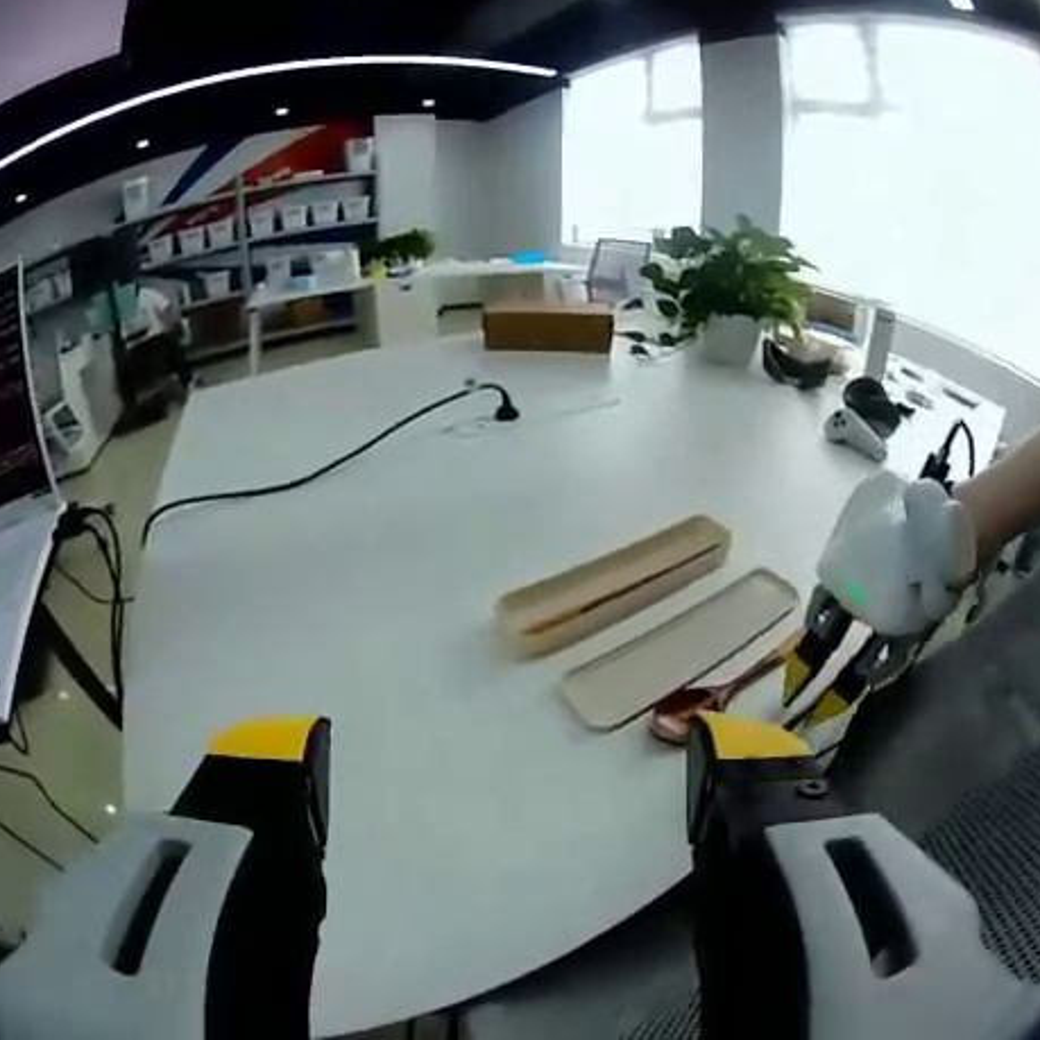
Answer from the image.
Input: Quick check: width of the tray? Use cm. Leave out the unit.
Output: 5.5
Input: What is the direct line distance between the tray seen at (612,583) and the plant seen at (726,282)? Use cm. Leave out the unit.
Output: 83.4
Input: Can you tell me whether the cardboard box or the tray is closer to the camera?
Output: tray
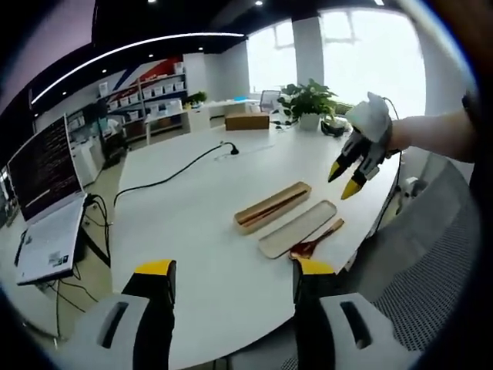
Input: Quick check: width of the pale wooden case tray? Use cm. Leave out the unit.
Output: 5.2
Input: What is the direct line distance between the cardboard box seen at (246,121) and the potted plant seen at (308,100)? Use cm. Leave out the unit.
Output: 42.5
Input: Can you tell me whether the potted plant or the brown wooden spoon is closer to the camera?
Output: brown wooden spoon
